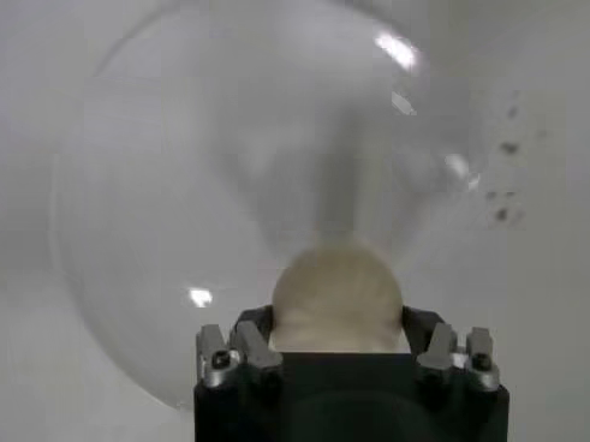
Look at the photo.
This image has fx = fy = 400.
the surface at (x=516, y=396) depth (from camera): 337mm
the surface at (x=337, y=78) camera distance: 302mm
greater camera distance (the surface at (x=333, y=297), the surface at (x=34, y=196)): The surface at (x=34, y=196)
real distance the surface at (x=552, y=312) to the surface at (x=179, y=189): 331mm
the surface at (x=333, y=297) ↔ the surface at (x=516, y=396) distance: 233mm
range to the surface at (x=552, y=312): 334mm
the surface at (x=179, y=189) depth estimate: 304mm
